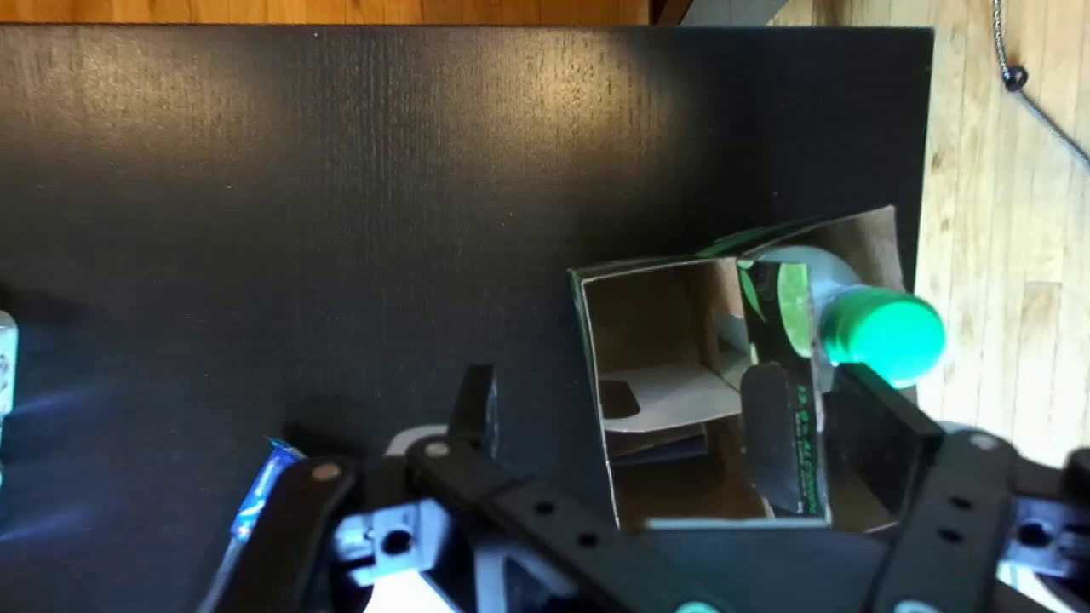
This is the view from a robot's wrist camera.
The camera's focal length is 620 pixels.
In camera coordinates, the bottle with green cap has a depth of 16.2 cm.
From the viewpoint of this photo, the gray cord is 104.9 cm away.
